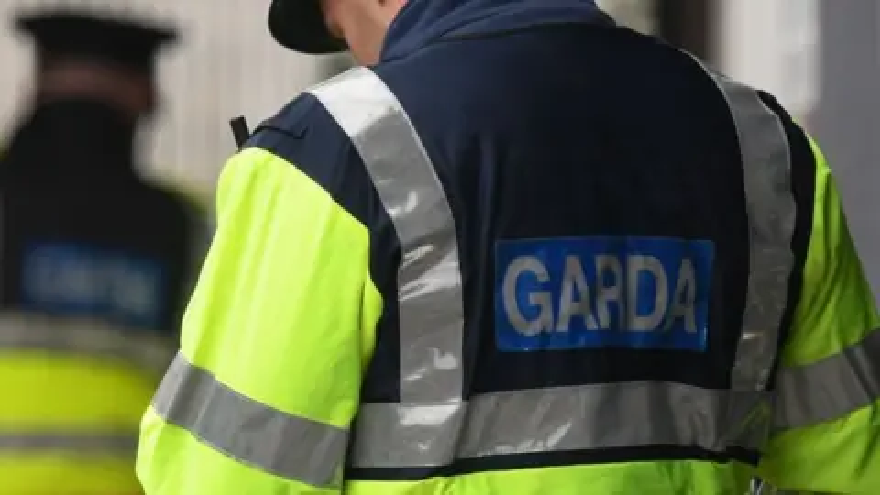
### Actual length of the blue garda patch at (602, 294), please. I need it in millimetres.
It's about 261 millimetres long.

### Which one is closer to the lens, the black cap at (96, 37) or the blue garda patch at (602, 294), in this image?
I'd say the blue garda patch.

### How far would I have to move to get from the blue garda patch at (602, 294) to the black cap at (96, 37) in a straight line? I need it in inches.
It comes to 37 inches.

